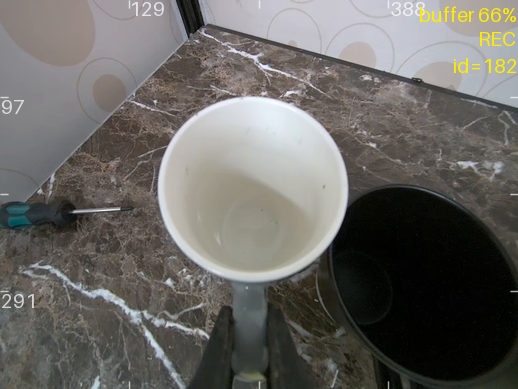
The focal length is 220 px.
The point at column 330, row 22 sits 330 mm from the camera.
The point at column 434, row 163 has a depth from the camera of 250 mm.
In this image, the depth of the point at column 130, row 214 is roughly 249 mm.
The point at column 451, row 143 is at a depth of 258 mm.
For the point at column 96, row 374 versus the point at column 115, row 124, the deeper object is the point at column 115, row 124.
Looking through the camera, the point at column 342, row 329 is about 190 mm away.
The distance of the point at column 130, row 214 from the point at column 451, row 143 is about 380 mm.
